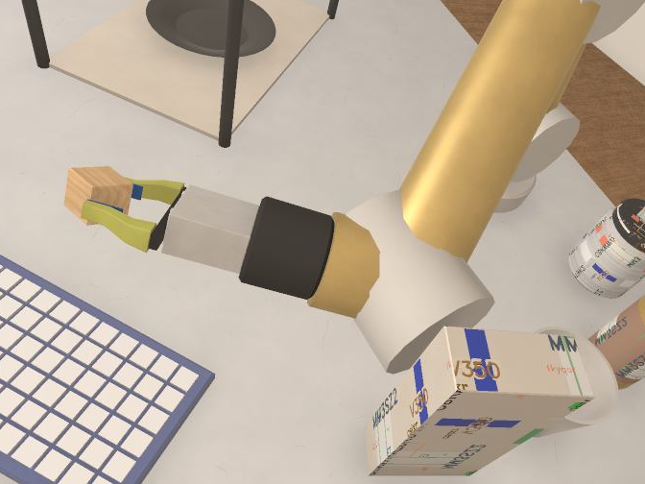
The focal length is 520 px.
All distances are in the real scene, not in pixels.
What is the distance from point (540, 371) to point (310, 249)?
0.571 ft

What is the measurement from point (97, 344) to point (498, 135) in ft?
1.181

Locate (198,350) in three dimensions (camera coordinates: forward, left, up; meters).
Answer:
(0.464, 0.108, -0.095)

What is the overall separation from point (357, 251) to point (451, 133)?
0.394ft

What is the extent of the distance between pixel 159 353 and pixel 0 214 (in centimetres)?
21.3

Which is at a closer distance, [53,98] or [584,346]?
[584,346]

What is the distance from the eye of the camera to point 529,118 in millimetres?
396

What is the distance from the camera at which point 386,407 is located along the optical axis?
399 millimetres

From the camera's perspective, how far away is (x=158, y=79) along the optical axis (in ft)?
2.175

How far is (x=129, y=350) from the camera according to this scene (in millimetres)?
434

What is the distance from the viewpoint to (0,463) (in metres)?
0.373

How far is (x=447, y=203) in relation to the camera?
386mm

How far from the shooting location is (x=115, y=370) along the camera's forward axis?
42.4 centimetres

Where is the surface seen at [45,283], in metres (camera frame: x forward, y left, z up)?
(0.459, 0.233, -0.035)

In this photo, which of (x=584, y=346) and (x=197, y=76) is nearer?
(x=584, y=346)

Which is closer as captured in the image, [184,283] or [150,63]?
[184,283]

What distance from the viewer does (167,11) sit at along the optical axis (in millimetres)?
738

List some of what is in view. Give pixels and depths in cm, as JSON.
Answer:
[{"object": "jar", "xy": [623, 248], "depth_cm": 54.1}, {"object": "box", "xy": [474, 401], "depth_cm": 29.9}, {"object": "plate", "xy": [209, 25], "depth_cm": 75.1}, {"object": "cube", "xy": [96, 189], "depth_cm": 36.7}]
